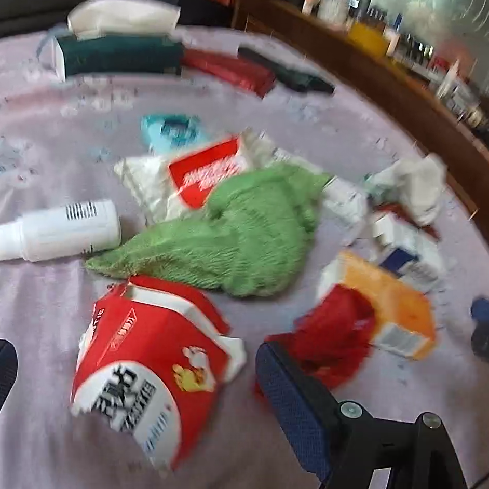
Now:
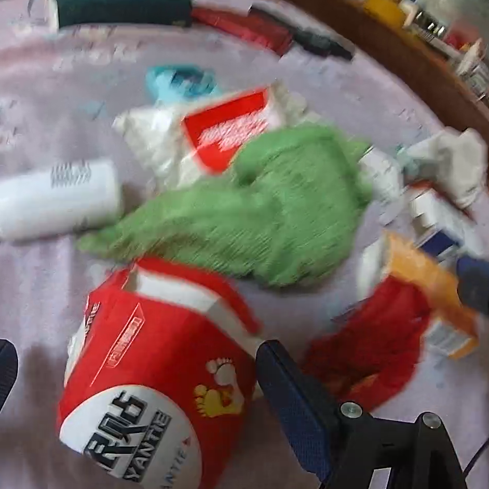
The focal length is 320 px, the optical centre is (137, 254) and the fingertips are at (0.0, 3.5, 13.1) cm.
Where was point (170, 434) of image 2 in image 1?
[155, 399]
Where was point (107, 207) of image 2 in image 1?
[109, 236]
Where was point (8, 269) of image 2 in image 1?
[30, 283]
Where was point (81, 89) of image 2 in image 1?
[86, 134]
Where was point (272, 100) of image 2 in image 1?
[242, 147]
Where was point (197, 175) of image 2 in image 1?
[180, 210]
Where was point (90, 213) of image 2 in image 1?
[95, 240]
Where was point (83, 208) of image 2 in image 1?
[90, 236]
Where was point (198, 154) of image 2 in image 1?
[181, 193]
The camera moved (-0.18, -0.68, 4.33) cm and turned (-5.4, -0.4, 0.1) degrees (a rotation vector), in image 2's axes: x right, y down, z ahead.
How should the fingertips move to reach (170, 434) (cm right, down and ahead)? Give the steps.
Same point in image 1: (155, 399)
Lens distortion: too large to triangulate
Depth by eye ≈ 8.7 cm
Right of the camera ≈ 1.0 cm
Down from the camera ≈ 5.5 cm
Offset = (right, down, depth) - fingertips = (1.0, 5.5, 8.7) - (0.0, 3.5, 13.1) = (1.0, 2.0, -4.4) cm
Is that point where the fingertips would close? maybe
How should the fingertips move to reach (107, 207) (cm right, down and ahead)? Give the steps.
Same point in image 1: (109, 236)
Lens distortion: small
Corrected for the turn = (109, 236) rotated by (5.4, 0.4, -0.1) degrees = (111, 206)
Disparity in x = 111 - 107 = 4 px, too small to triangulate
Depth by eye ≈ 13.9 cm
Right of the camera = (x - centre x) * depth / focal length = (107 - 137) * 13.9 / 320 = -1.3 cm
Down from the camera = (y - centre y) * depth / focal length = (207 - 254) * 13.9 / 320 = -2.0 cm
Offset = (right, down, depth) - fingertips = (-1.3, -2.0, 13.9) - (0.0, 3.5, 13.1) = (-1.3, -5.5, 0.8) cm
Is that point where the fingertips would close? no
